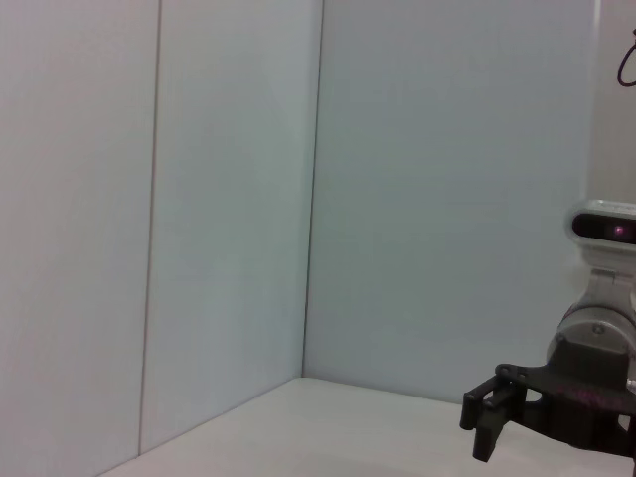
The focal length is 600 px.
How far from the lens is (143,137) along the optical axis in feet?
1.91

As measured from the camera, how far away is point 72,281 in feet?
1.66

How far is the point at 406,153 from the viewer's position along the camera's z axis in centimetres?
90.0

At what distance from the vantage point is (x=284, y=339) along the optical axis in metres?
0.88

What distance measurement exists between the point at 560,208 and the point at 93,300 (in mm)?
611

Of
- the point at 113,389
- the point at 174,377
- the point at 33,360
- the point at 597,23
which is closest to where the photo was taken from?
the point at 33,360

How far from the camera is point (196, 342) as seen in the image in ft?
2.23

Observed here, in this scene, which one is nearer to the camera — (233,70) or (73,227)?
(73,227)

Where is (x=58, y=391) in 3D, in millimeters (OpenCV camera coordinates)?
(-210, 124, 507)

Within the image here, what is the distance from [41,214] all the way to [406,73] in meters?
0.60

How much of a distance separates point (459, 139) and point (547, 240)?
18.6 centimetres

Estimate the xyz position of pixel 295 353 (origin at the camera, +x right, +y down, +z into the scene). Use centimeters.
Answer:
(-2.4, 17.1, 92.1)

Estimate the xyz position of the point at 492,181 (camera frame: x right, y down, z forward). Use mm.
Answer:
(255, -84, 856)

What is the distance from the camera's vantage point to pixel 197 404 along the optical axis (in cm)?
69.4

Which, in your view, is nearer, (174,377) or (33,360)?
(33,360)

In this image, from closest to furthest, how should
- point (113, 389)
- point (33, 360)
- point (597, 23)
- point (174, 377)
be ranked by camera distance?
point (33, 360) → point (113, 389) → point (174, 377) → point (597, 23)

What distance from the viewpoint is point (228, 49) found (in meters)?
0.72

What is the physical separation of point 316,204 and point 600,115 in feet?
1.36

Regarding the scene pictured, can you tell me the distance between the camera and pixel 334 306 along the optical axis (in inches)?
36.63

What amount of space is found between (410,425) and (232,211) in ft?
1.15

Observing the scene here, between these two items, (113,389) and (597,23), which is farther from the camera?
(597,23)

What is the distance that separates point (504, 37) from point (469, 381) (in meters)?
0.49

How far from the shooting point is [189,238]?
2.154 ft
